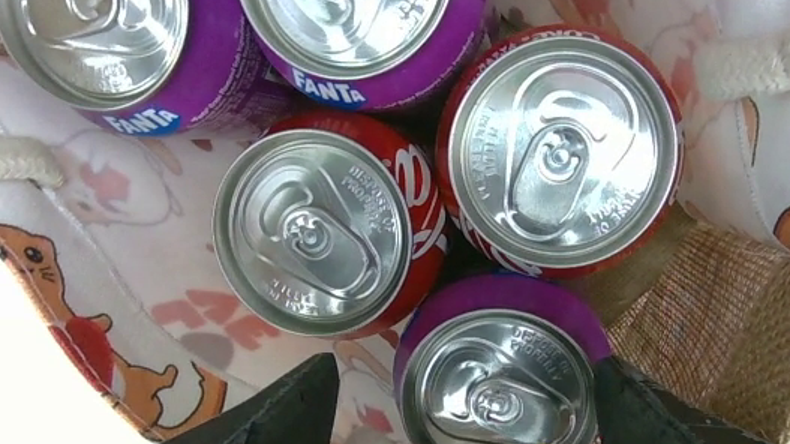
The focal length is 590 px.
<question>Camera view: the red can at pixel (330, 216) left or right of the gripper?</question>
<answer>Left</answer>
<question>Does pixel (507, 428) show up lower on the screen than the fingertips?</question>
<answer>Yes</answer>
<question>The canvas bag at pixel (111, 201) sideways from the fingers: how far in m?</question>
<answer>0.101 m to the left</answer>
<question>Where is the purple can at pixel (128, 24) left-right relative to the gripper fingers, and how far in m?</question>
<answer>0.081 m to the left</answer>
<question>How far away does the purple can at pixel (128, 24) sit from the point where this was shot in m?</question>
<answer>0.138 m</answer>
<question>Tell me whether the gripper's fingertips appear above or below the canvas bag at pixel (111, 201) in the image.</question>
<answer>Below</answer>
